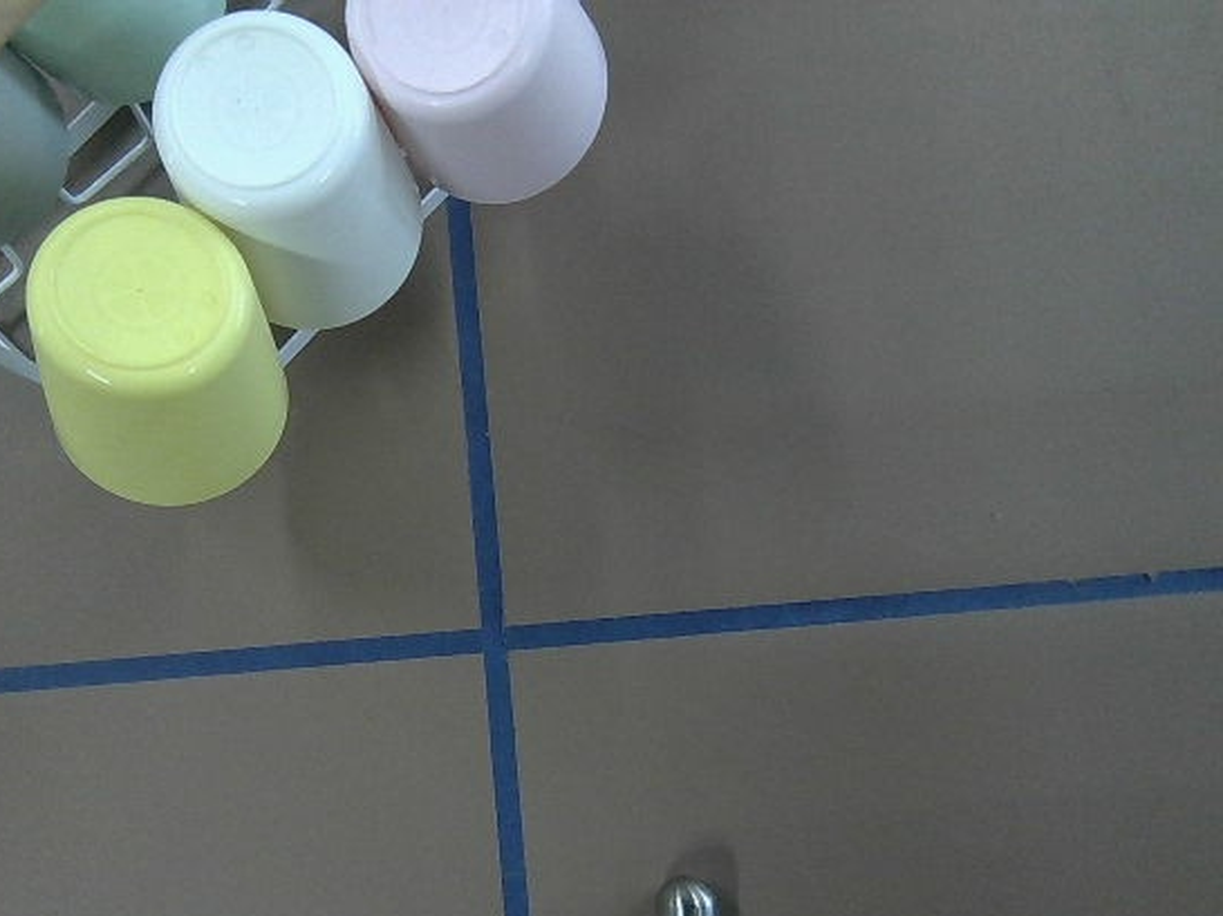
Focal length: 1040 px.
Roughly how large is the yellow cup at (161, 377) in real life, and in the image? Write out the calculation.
Physical span ~ 9.4 cm
Edges: (103, 202), (202, 499)
Apparent span = sqrt((202 - 103)**2 + (499 - 202)**2) = 313 px
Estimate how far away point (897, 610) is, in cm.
41.7
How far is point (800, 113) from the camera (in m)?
0.43
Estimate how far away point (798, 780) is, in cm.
41.3
